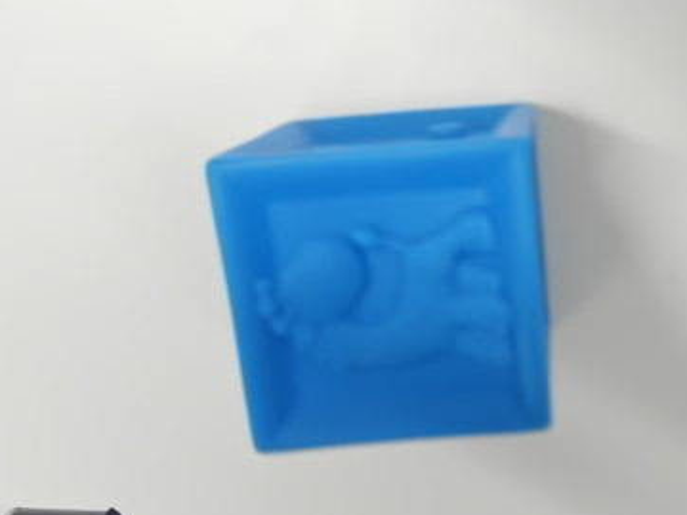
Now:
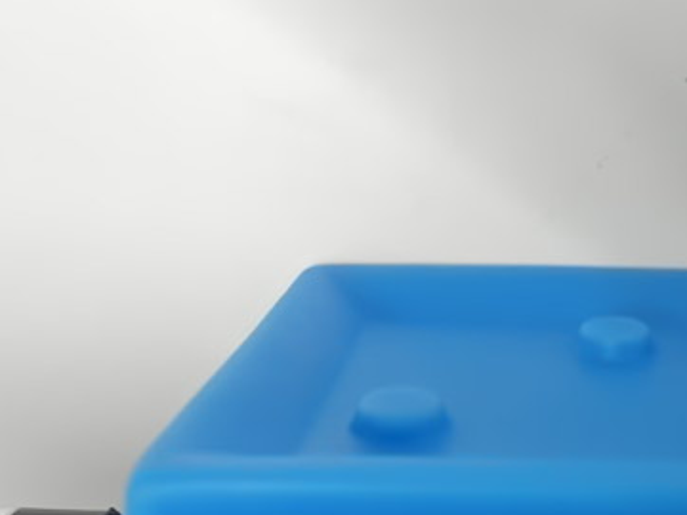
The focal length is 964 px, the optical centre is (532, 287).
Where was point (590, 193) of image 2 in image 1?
[434, 69]
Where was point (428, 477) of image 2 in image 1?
[335, 161]
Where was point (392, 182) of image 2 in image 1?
[328, 74]
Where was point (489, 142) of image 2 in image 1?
[376, 47]
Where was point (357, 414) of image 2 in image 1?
[307, 153]
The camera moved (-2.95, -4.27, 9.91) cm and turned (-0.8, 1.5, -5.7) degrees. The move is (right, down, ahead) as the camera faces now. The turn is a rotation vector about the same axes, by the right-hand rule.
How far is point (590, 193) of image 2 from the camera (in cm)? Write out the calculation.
Match in image 1: (434, 69)
Lens distortion: small
Corrected for the turn = (434, 69) rotated by (0.8, -1.5, 5.7) degrees = (431, 44)
Disparity in x = 431 - 590 = -159 px
Pixels from centre = 431 - 532 = -101 px
Depth = (focal length · move right - pixels from centre · move ahead) / disparity = (964 · (-2.95) - (-101) · 9.91) / (-159) = (-2843.8 - (-1000.91)) / (-159) = -1842.89 / (-159) = 11.6 cm
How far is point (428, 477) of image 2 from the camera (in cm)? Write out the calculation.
Match in image 1: (335, 161)
Lens distortion: small
Corrected for the turn = (335, 161) rotated by (0.8, -1.5, 5.7) degrees = (322, 126)
Disparity in y = 126 - 477 = -351 px
Pixels from centre = 126 - 287 = -161 px
Depth = (focal length · move down - pixels from centre · move ahead) / disparity = (964 · (-4.27) - (-161) · 9.91) / (-351) = (-4116.28 - (-1595.51)) / (-351) = -2520.77 / (-351) = 7.2 cm
